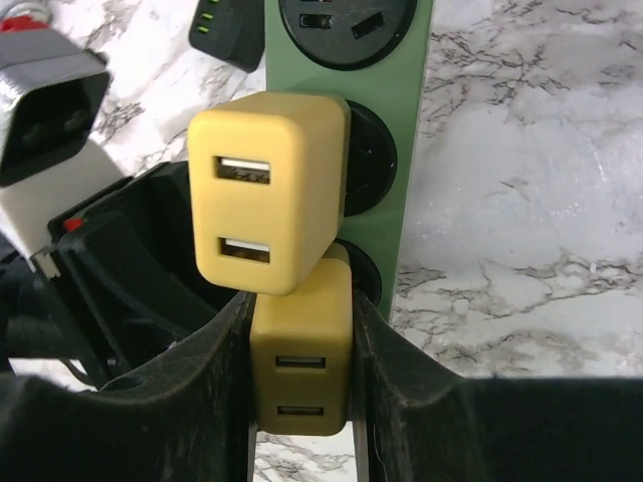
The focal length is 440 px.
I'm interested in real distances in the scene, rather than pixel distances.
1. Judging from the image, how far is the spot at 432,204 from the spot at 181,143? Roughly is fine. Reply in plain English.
227 millimeters or so.
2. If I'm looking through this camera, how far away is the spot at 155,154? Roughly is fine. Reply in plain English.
Close to 395 millimeters.
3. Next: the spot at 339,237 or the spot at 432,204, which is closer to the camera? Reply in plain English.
Pretty sure it's the spot at 339,237.
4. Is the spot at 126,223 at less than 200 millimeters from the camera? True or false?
True
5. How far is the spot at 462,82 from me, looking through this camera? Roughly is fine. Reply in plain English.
259 millimeters, roughly.
